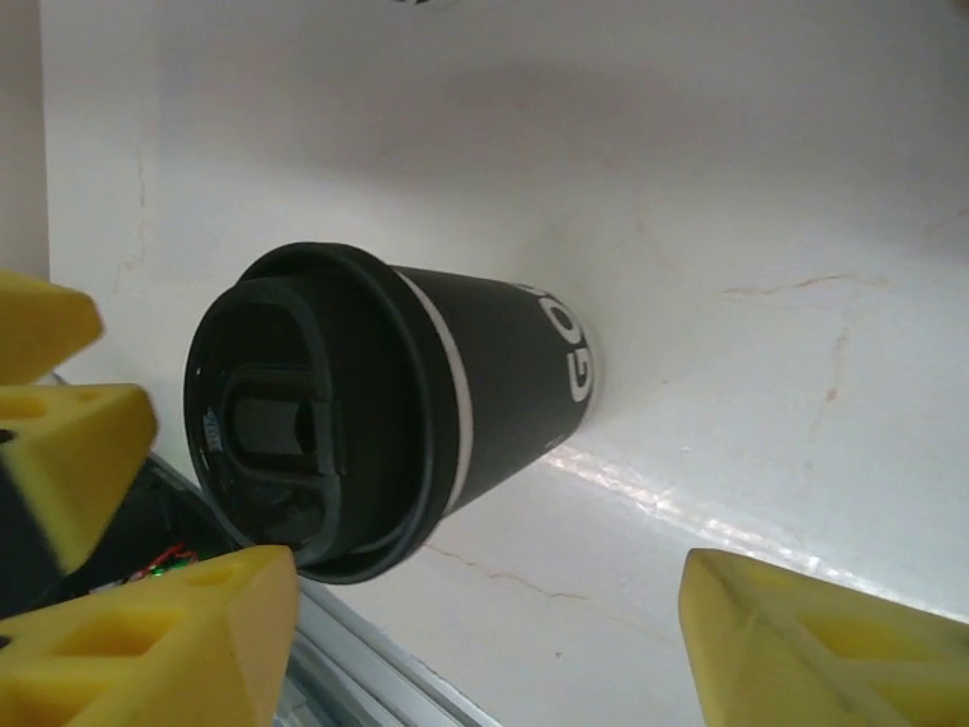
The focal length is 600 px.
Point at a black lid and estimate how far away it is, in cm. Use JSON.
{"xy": [321, 409], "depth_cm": 11.9}
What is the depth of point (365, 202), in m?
0.290
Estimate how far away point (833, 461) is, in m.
0.178
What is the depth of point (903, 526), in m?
0.169
